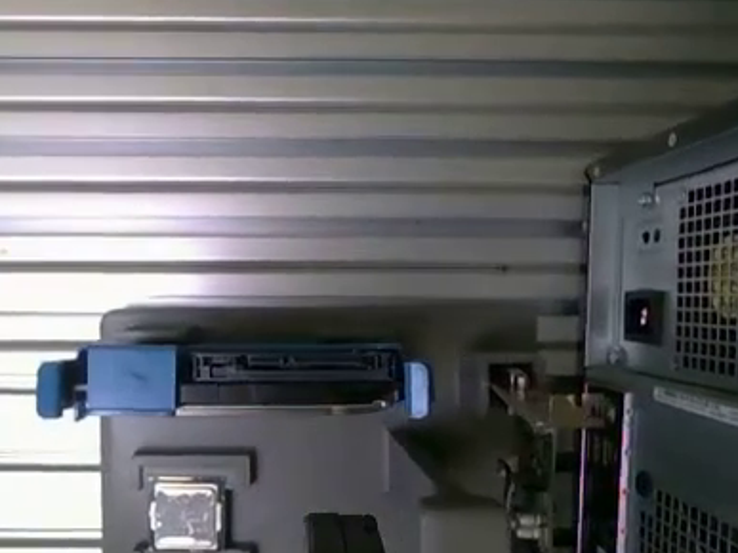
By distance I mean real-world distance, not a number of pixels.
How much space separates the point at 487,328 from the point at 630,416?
3.26 inches

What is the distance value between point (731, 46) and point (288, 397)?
1.029ft

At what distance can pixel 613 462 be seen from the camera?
1.143ft

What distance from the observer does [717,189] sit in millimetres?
308

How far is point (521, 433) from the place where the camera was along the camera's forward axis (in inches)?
13.33

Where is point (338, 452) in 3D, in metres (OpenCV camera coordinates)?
(-0.015, 0.088, 0.370)

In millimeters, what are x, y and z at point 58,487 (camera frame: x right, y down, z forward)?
(-157, 106, 360)

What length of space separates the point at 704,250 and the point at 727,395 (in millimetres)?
62

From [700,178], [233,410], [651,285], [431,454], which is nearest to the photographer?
[233,410]

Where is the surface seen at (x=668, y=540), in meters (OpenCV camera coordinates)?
(0.116, 0.103, 0.299)

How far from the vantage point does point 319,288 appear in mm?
379

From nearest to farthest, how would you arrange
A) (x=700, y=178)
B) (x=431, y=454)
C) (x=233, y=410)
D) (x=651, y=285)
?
(x=233, y=410) → (x=700, y=178) → (x=651, y=285) → (x=431, y=454)

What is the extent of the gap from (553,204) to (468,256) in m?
0.050

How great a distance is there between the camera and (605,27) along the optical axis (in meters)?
0.399

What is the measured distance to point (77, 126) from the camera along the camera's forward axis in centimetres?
36.7

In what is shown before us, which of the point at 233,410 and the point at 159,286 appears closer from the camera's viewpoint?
the point at 233,410

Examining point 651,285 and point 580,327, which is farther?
point 580,327

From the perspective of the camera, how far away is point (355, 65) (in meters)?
0.384

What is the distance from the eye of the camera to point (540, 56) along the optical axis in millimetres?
395

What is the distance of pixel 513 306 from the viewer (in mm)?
390

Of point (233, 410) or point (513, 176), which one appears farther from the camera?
point (513, 176)

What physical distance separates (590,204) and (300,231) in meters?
0.145

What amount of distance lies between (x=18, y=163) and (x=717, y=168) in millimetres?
313
